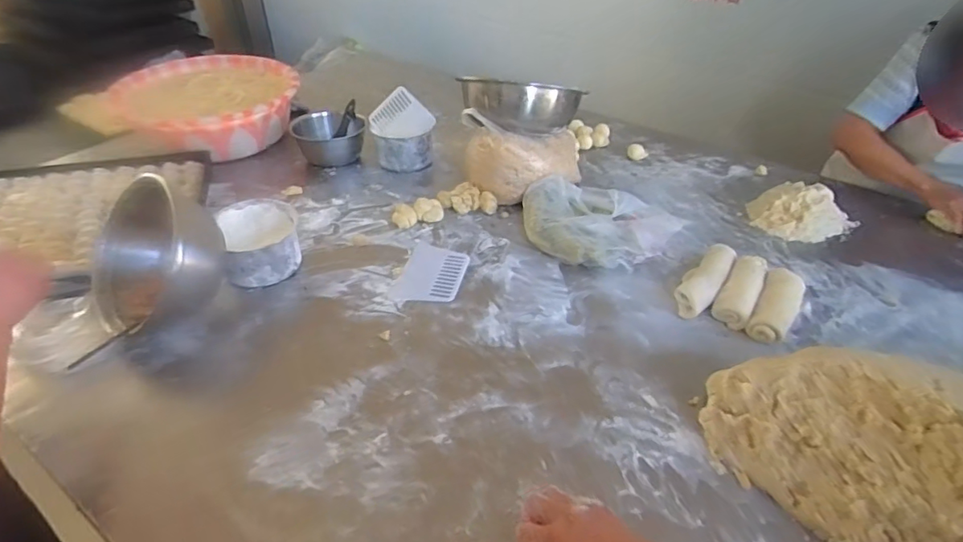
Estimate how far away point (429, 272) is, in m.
0.95
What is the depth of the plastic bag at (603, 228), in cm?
103.4
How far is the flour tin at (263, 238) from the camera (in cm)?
94.4
